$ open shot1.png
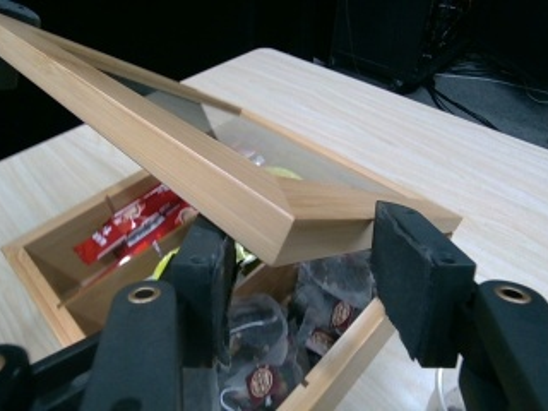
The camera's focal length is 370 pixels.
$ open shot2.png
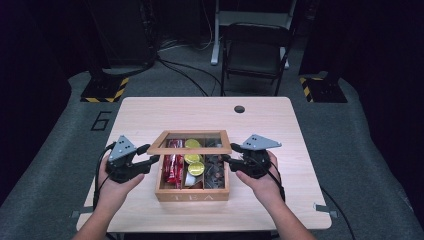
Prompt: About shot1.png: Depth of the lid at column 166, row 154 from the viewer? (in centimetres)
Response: 9.5

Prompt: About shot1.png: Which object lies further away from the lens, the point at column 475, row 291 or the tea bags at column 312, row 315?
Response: tea bags at column 312, row 315

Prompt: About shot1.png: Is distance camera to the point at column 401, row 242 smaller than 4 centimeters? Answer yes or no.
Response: no

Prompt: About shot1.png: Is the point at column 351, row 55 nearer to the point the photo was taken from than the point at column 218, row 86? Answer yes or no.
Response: no

